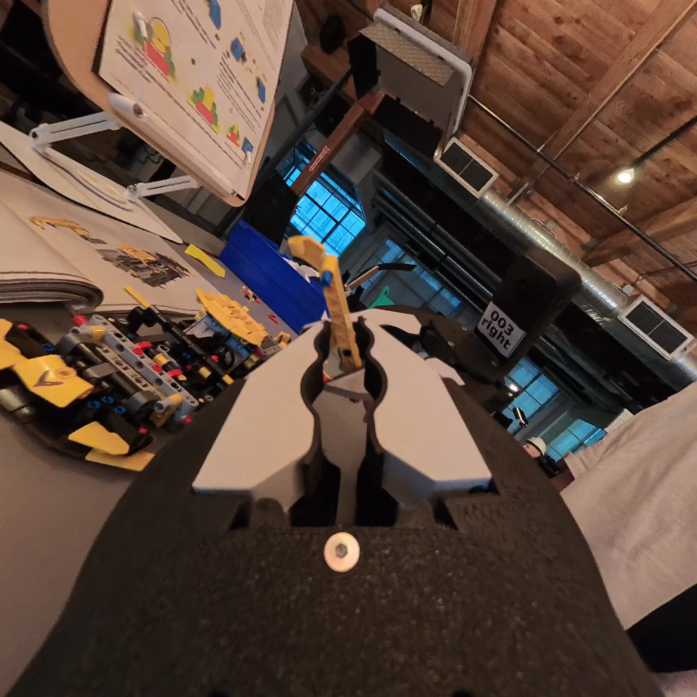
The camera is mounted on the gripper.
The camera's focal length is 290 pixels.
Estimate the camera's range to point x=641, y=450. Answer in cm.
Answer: 28.3 centimetres
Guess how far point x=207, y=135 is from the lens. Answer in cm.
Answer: 44.4 centimetres
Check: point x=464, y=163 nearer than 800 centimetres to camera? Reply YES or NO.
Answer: YES
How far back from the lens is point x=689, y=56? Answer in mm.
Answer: 1901 millimetres
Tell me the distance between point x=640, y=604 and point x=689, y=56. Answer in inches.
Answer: 132.2 inches
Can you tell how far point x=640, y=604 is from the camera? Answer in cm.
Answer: 19.4 centimetres
